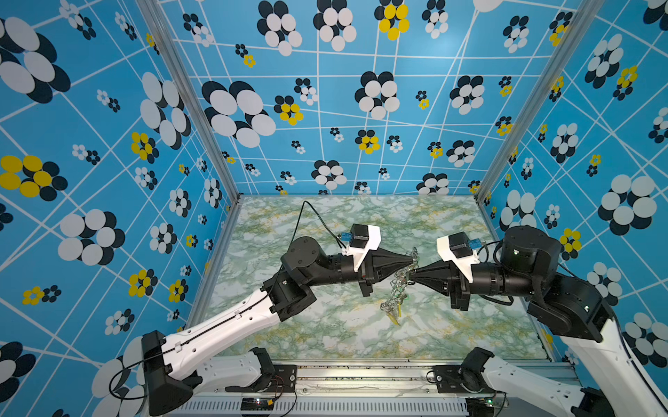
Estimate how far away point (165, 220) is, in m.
0.791
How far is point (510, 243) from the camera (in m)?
0.390
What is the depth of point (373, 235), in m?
0.415
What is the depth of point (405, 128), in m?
0.998
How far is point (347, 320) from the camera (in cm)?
86.4
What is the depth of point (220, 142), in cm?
103.6
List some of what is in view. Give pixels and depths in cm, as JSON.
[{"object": "aluminium base rail", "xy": [326, 390], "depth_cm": 73.3}]
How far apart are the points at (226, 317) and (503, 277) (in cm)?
47.7
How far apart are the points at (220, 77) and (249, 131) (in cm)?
20.3
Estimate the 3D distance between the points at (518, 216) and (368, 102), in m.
0.725
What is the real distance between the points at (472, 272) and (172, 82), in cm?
100.4
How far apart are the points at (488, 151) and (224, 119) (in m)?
1.064
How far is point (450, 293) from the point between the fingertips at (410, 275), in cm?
8.0
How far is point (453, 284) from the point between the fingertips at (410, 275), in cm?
8.0
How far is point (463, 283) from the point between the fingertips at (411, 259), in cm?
9.5
